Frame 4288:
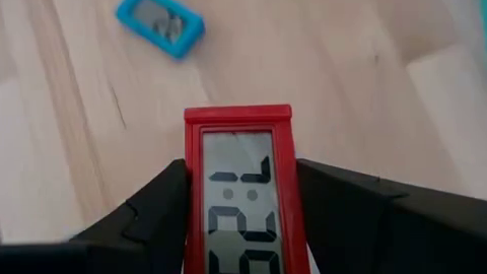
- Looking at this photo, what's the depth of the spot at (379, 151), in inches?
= 9.4
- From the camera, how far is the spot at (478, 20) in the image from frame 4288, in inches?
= 9.8
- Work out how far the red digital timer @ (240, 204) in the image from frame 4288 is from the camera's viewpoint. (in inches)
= 3.7
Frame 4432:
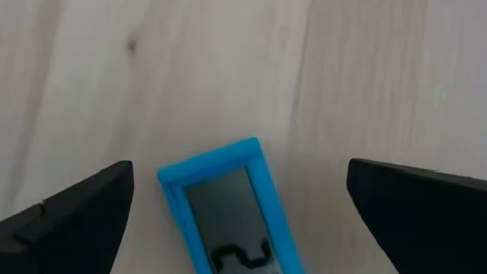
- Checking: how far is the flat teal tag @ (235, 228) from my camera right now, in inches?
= 4.3
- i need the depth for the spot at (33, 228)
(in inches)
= 2.4
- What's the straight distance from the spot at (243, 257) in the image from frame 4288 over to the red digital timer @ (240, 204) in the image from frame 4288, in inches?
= 0.5
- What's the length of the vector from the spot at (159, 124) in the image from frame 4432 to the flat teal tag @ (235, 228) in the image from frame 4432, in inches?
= 1.8
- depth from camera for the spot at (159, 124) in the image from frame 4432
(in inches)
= 4.8
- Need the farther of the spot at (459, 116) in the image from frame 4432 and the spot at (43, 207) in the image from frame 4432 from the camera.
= spot at (459, 116) in the image from frame 4432
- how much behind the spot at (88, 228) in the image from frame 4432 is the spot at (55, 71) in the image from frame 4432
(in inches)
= 1.7
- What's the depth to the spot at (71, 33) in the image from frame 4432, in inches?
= 4.7
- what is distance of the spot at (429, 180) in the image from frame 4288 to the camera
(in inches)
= 9.3
